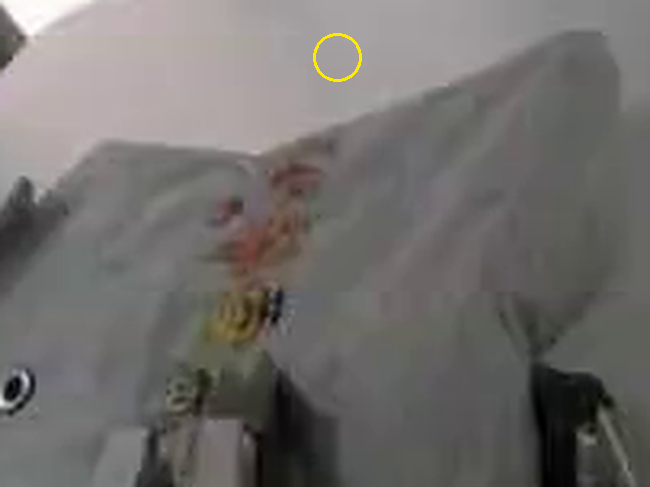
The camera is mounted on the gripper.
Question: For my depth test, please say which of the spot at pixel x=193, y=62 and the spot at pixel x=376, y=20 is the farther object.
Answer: spot at pixel x=193, y=62

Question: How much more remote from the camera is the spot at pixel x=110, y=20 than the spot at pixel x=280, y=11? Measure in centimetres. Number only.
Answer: 13.6

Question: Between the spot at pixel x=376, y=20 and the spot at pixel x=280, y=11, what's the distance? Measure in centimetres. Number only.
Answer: 7.0

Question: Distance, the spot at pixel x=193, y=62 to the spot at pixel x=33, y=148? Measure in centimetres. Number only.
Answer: 9.3

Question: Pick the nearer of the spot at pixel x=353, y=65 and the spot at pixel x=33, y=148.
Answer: spot at pixel x=353, y=65

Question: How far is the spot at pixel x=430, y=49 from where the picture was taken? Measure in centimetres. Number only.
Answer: 34.3

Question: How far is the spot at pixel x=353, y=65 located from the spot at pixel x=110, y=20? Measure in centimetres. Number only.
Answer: 25.2

